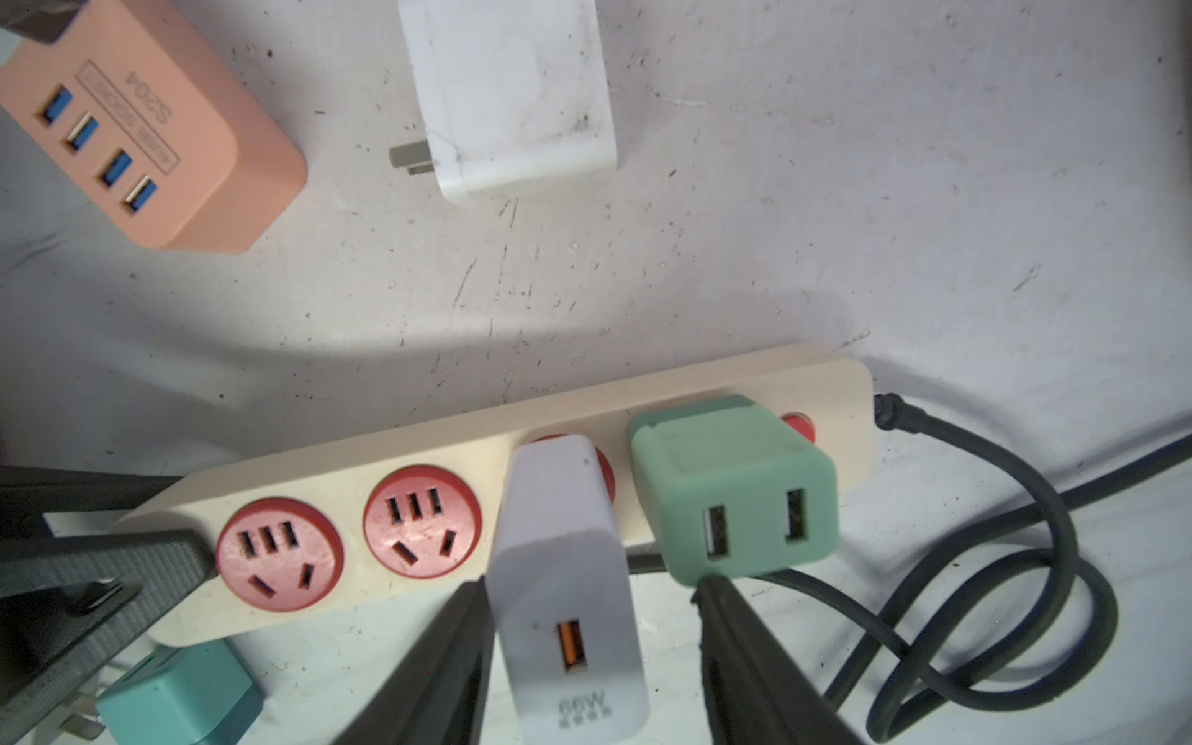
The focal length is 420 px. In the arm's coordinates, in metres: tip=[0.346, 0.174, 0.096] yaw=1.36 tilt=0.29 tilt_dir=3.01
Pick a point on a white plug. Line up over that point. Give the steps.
White plug: pixel (567, 516)
Spot straight below the gripper: (591, 602)
Gap right in the image ≈ -0.005 m
Gap up in the image ≈ 0.019 m
Image right, in the arm's axes = (cos(yaw), sin(yaw)) = (cos(1.36), sin(1.36)) = (0.209, 0.978)
Image up, in the arm's axes = (-sin(yaw), cos(yaw)) = (-0.978, 0.209)
Move = gap right × image right + gap up × image up = -0.005 × (0.209, 0.978) + 0.019 × (-0.978, 0.209) = (-0.020, -0.001) m
New position = tip + move = (0.346, 0.174) + (-0.020, -0.001) = (0.326, 0.173) m
Distance to move = √((-0.020)² + (-0.001)²) = 0.02002 m
Lined up to begin with (within 0.02 m)? 0.02002 ≥ 0.02, so no
